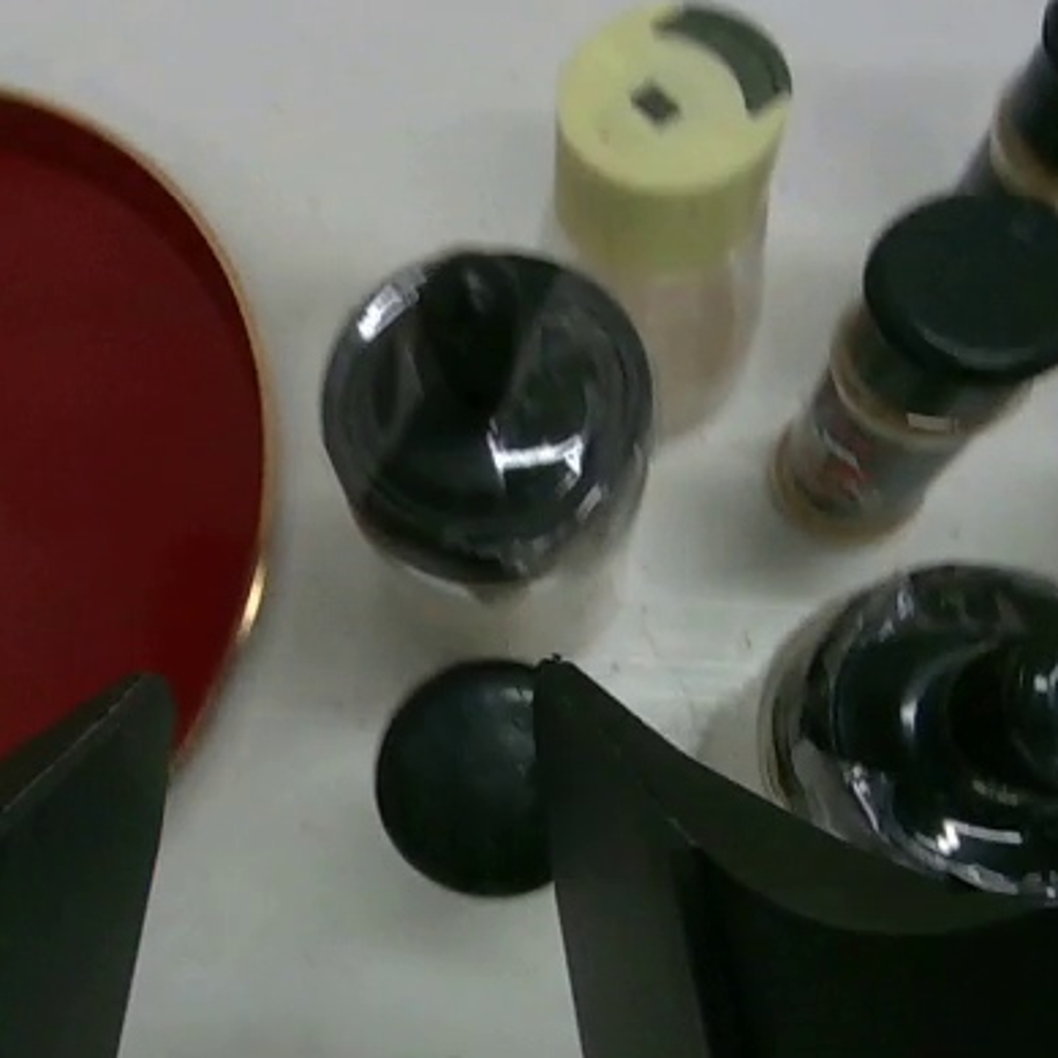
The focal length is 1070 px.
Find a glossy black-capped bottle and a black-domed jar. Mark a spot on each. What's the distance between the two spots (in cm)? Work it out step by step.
Glossy black-capped bottle: at (999, 732), depth: about 14.5 cm
Black-domed jar: at (485, 395), depth: about 18.5 cm
Difference across the image: about 8.4 cm
Depth difference = 18.5 - 14.5 = 4.0 cm
Total distance = sqrt(difference across the image^2 + depth difference^2) = sqrt(8.4^2 + 4.0^2) = 9.3 cm
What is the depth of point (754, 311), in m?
0.282
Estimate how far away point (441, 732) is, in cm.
18.2
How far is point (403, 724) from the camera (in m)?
0.185
